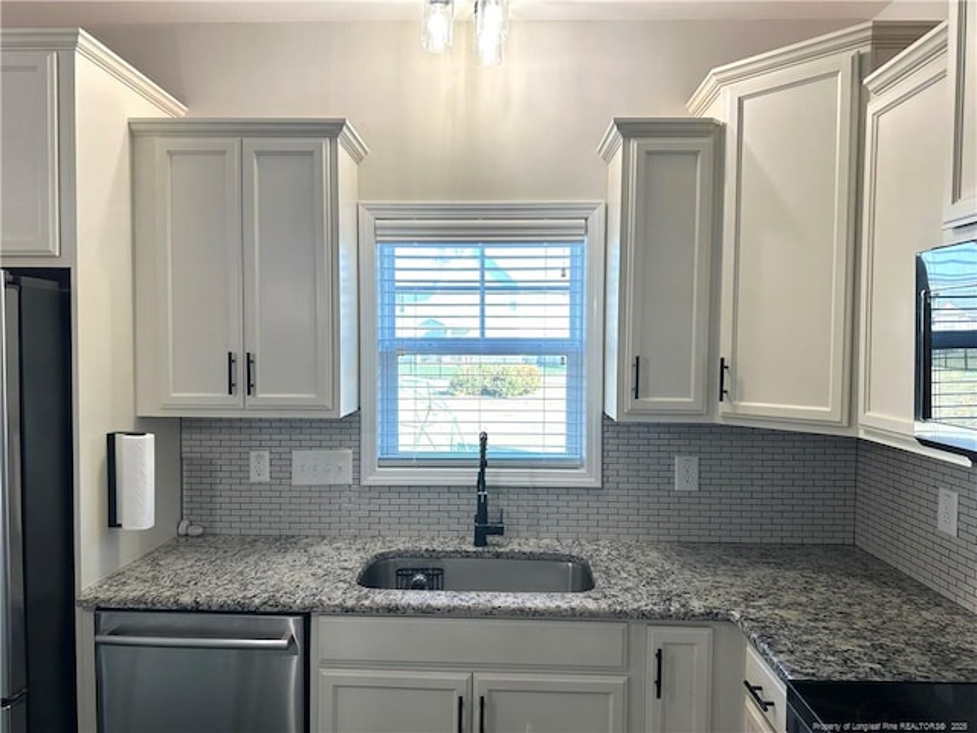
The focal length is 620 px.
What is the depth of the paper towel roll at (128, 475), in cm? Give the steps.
Endpoints: (131, 432), (130, 530)
Actual span ≈ 30.3 cm
Span in pixels = √((131 − 130)² + (530 − 432)²) = 98 px
Depth = focal length × actual span ÷ span in pixels = 620 × 30.3 ÷ 98 = 191.7 cm
